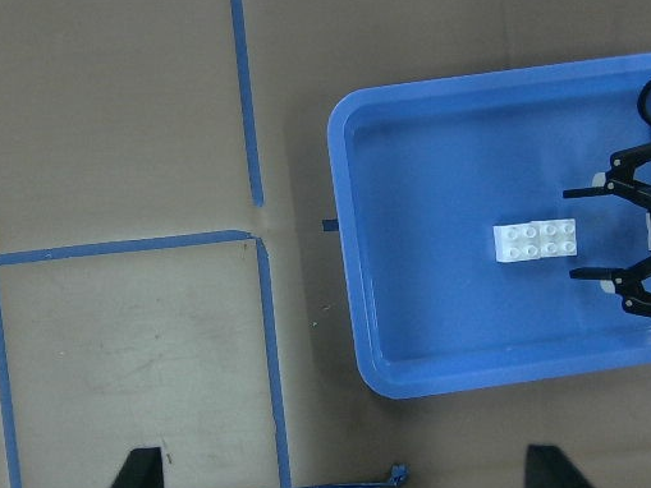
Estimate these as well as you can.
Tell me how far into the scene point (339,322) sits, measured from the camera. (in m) Along the camera's viewing axis, point (339,322) is 0.532 m out.
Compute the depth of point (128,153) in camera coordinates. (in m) Point (128,153) lies at roughly 0.513 m from the camera.
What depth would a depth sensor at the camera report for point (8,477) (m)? Point (8,477) has a depth from the camera of 0.519 m.
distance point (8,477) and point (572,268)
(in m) Point (572,268) lies at a distance from point (8,477) of about 0.539 m.
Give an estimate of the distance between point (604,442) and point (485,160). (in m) From point (604,442) to point (485,160) it is 0.281 m.
